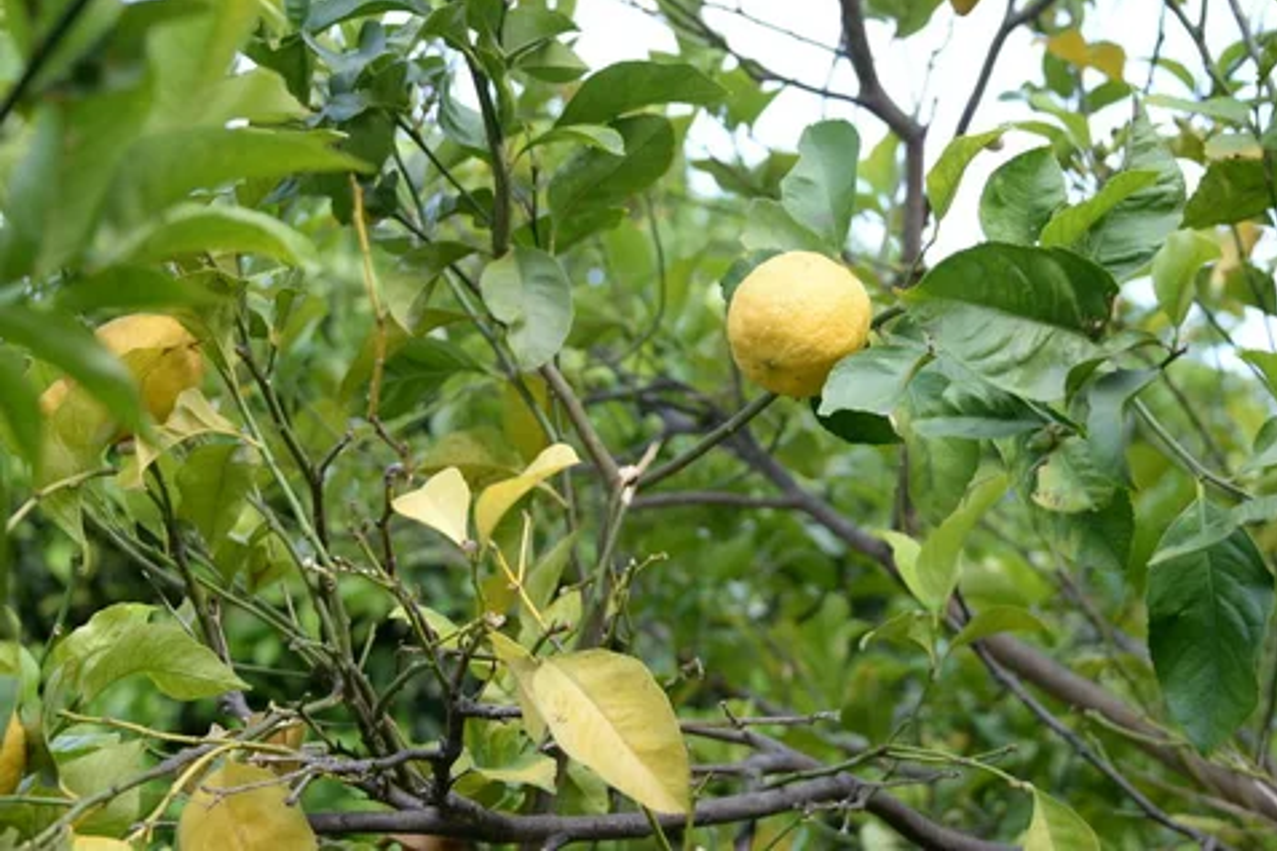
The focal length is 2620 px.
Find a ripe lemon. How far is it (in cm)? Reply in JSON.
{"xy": [796, 322], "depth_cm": 122.9}
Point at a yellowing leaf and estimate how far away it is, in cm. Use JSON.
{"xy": [617, 726], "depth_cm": 111.1}
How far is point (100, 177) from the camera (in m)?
0.835
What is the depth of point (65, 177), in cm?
82.7
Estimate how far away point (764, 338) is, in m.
1.237
